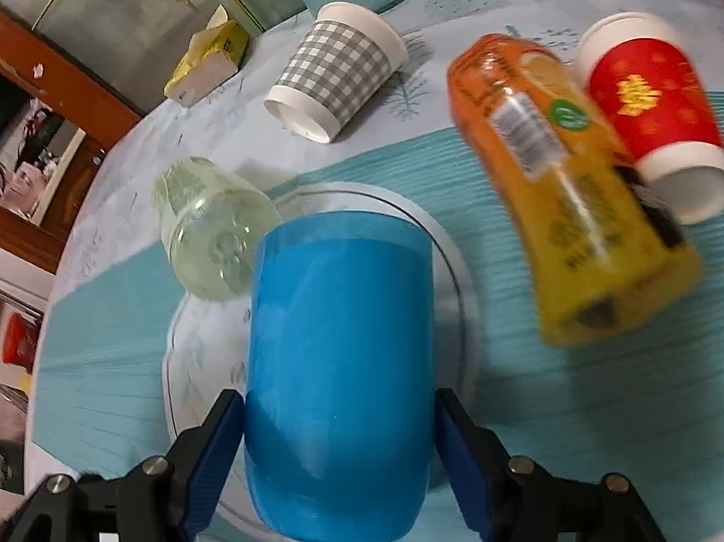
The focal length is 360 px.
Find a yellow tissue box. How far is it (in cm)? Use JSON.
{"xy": [217, 50], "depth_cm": 34.0}
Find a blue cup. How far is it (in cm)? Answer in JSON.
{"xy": [340, 356], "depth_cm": 9.5}
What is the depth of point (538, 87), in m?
0.093
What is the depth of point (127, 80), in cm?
48.3
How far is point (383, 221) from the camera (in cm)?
10.3
